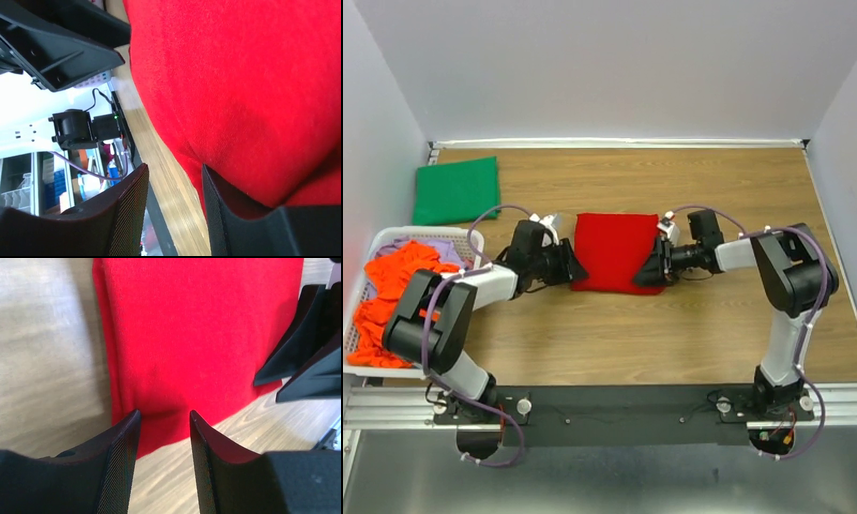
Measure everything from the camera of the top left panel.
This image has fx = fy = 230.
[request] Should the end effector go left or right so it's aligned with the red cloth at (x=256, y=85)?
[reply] right
